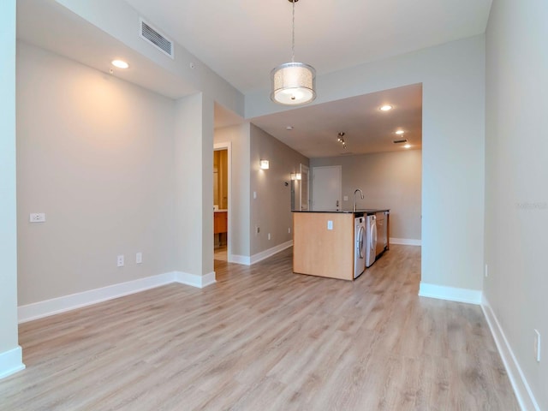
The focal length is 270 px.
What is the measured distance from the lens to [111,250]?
310cm

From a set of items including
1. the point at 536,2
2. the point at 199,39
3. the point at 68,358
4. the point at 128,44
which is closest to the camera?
the point at 536,2

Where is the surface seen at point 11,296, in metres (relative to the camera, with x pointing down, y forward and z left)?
(0.58, 1.68, 1.66)

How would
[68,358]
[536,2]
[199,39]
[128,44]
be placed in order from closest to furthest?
[536,2] < [68,358] < [128,44] < [199,39]

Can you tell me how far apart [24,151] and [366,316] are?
11.5ft

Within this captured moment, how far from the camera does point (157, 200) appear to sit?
142 inches

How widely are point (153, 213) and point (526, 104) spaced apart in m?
3.72

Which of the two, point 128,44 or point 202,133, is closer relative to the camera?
point 128,44

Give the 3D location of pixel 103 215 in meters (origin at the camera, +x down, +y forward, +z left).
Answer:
(0.11, 3.02, 1.93)

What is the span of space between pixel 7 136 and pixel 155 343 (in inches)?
67.5

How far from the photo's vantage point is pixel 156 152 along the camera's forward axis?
11.7 ft

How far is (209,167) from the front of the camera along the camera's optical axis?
365 centimetres

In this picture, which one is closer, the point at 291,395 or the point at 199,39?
the point at 291,395

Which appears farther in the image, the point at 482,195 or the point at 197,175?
the point at 197,175

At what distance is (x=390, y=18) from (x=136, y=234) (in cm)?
374

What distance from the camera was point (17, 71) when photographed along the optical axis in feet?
7.73

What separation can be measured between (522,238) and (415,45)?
2.62 metres

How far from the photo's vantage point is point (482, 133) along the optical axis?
113 inches

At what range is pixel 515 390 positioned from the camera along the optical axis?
1.51 meters

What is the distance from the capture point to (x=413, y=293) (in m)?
3.25

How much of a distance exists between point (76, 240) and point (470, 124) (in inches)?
173

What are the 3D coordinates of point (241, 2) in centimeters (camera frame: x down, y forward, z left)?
(-191, 252, 31)

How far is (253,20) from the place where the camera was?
274 centimetres
